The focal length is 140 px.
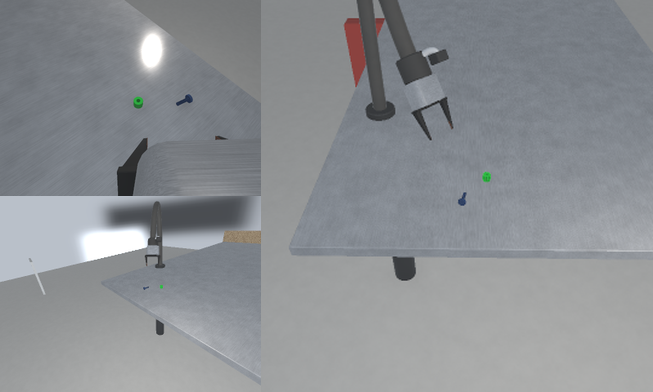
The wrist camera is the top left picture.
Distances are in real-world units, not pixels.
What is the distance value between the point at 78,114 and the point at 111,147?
3.87 inches

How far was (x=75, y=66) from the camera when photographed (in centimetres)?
36.0

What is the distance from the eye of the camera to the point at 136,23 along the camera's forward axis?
45.0cm

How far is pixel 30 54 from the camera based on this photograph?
1.265 ft

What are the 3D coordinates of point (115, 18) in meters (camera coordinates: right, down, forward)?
(-0.046, -0.259, 0.466)

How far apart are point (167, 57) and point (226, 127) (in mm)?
221

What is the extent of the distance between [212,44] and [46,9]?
5.514 feet

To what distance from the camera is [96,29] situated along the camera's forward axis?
43.7 cm

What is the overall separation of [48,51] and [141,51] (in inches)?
9.50

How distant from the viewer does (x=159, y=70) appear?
34.8cm

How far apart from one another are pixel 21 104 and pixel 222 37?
204.8cm

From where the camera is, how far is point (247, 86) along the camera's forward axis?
1.249 m

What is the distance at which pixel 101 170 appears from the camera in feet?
0.788

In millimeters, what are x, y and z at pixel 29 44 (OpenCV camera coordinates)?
(-263, -139, 403)

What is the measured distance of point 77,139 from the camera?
269 mm

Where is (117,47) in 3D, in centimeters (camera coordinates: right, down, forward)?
(-3.5, -13.8, 39.3)

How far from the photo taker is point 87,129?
0.912 ft
